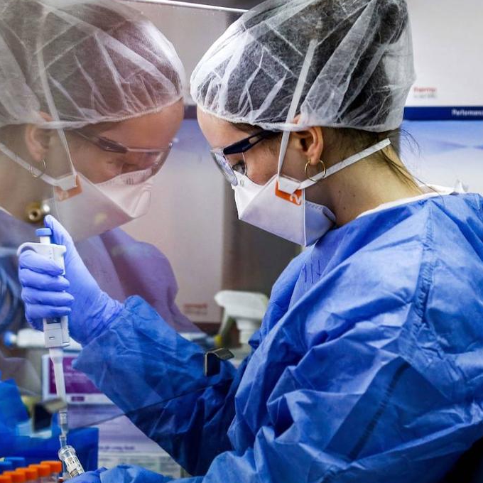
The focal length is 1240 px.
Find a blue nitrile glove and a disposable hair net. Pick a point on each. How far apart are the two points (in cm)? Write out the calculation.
Blue nitrile glove: at (56, 288), depth: about 158.0 cm
Disposable hair net: at (335, 62), depth: about 164.0 cm
Offset across the image: about 47.3 cm
Depth offset = 164.0 - 158.0 = 6.0 cm
Distance = sqrt(offset across the image^2 + depth offset^2) = sqrt(47.3^2 + 6.0^2) = 47.7 cm
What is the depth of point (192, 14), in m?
1.691
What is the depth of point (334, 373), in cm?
151.2
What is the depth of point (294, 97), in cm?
165.6
